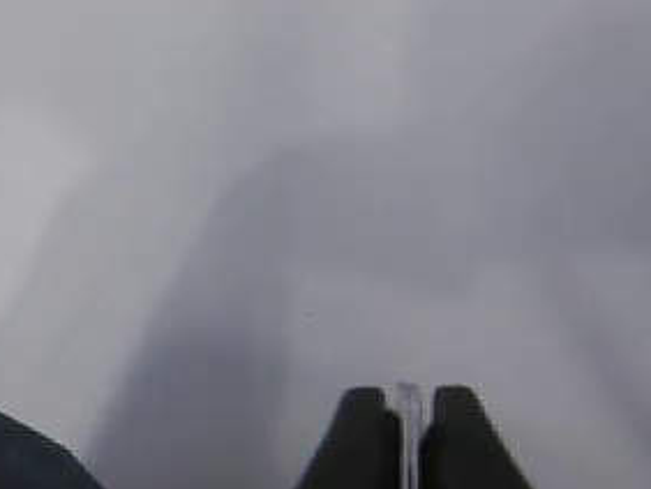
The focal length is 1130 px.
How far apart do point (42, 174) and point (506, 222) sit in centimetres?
12.0

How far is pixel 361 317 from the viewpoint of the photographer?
0.716 ft

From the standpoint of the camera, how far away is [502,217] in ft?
0.664

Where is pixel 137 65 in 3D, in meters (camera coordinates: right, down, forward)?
(-0.042, -0.040, 0.256)

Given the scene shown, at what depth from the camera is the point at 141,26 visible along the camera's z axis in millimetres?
256

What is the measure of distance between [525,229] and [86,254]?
10.8cm

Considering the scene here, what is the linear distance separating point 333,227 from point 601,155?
0.186ft

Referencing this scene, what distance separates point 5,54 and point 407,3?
0.112m

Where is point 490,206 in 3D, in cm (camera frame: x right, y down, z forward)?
(3.0, -0.7, 20.4)

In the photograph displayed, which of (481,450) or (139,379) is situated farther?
(139,379)

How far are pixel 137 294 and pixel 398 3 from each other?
0.282 feet

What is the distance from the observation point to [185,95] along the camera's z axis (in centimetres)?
24.7

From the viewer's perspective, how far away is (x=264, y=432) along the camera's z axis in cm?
22.9

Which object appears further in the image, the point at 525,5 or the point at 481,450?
the point at 525,5

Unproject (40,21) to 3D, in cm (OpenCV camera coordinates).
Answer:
(-6.7, -5.3, 27.4)

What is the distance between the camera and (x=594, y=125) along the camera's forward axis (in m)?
0.193

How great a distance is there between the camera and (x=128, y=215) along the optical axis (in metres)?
0.254

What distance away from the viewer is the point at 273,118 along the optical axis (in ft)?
0.766

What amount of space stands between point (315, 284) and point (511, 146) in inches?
1.94

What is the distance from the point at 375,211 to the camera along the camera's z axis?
218 millimetres
